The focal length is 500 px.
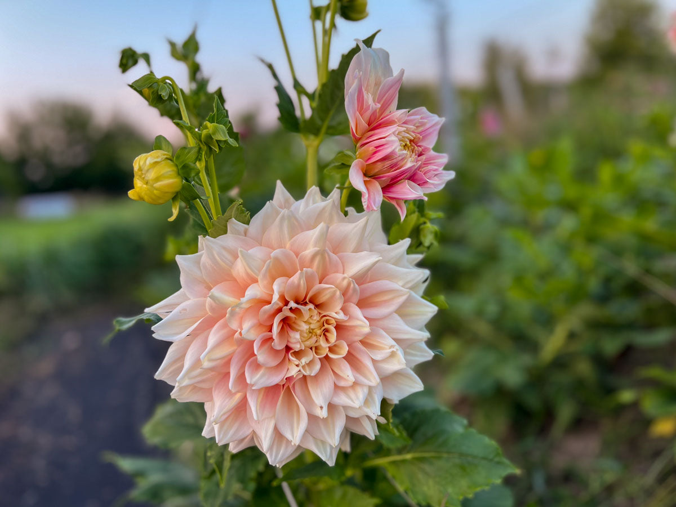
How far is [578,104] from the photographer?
605 centimetres

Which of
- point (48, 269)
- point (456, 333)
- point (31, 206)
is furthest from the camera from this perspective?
point (31, 206)

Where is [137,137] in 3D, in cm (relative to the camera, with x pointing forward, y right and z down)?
(653, -264, -153)

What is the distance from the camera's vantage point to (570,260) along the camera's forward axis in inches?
70.3

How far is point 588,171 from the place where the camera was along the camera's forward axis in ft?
12.6

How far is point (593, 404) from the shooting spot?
5.71ft

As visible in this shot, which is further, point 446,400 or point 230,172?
point 446,400

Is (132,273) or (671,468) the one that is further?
(132,273)

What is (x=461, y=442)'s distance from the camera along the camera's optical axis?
0.61 m

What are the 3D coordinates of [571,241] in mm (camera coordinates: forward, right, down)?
(1836, 866, -45)

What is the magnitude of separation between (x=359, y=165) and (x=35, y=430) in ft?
9.77

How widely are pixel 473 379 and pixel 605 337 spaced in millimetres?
469

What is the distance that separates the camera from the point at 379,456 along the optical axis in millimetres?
653

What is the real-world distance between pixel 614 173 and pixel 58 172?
31.3 feet

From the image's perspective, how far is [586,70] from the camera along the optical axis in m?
12.3

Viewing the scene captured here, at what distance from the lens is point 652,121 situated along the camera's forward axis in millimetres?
1682

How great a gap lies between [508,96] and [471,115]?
12.4 ft

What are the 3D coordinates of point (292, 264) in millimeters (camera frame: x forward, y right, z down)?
(440, -41, 10)

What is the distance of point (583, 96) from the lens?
21.8 ft

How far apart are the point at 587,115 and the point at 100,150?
782 cm

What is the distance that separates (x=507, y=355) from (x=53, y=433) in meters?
2.40

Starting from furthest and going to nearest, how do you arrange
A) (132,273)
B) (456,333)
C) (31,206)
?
(31,206), (132,273), (456,333)
